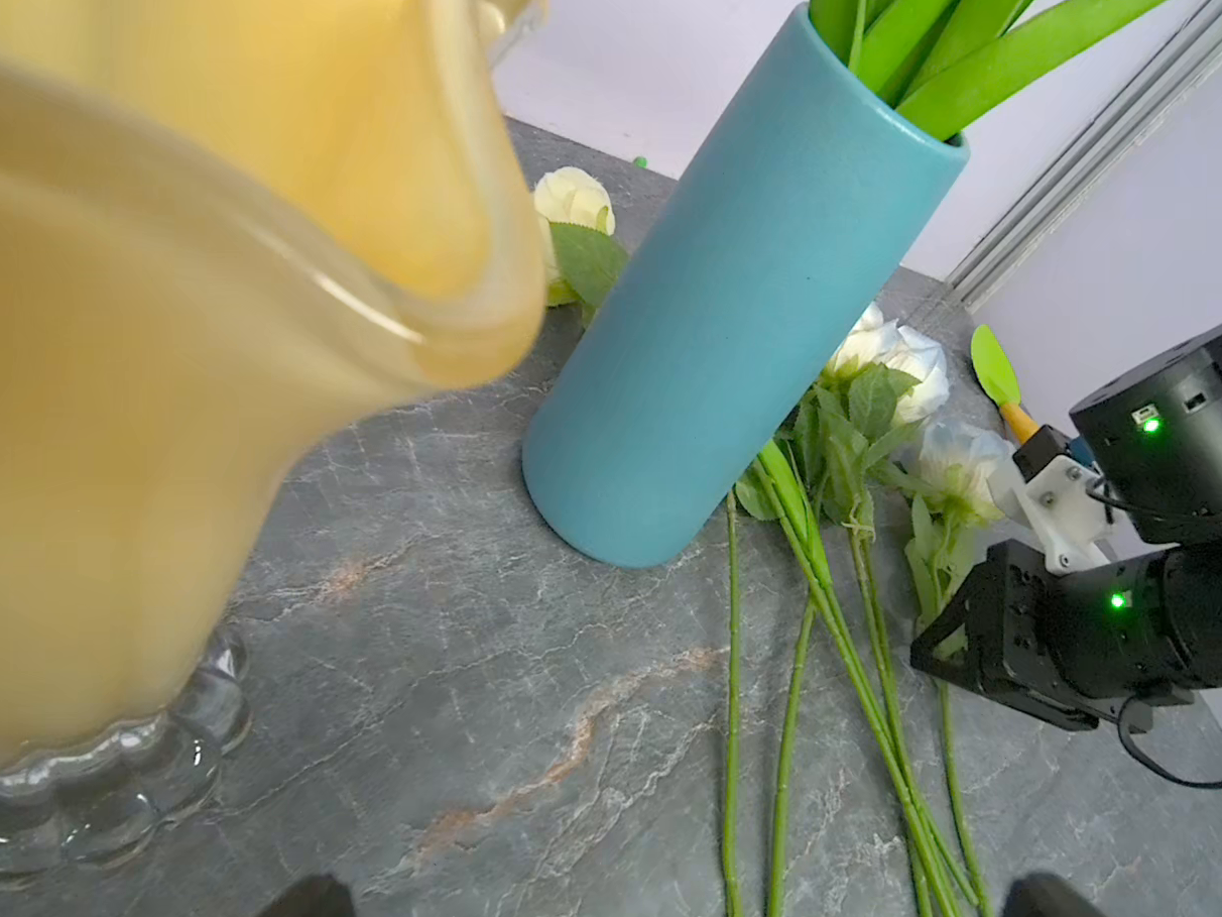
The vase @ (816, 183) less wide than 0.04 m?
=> no
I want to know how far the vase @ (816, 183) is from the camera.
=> about 0.207 m
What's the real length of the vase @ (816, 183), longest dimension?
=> about 0.206 m
